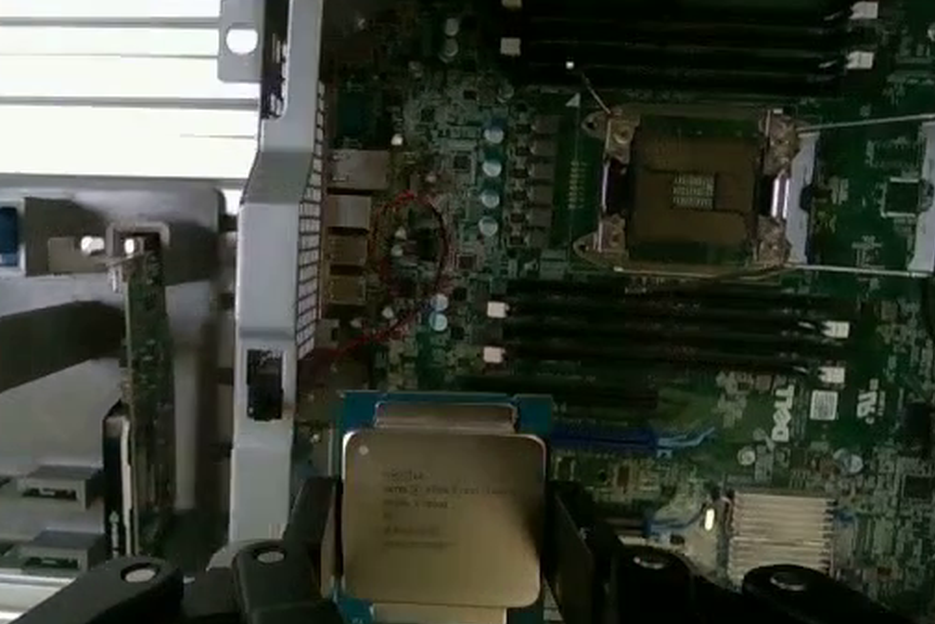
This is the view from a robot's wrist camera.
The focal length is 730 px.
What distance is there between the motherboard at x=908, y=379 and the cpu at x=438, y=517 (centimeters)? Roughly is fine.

30

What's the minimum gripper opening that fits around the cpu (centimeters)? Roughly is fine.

4

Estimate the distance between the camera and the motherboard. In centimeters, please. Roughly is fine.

33

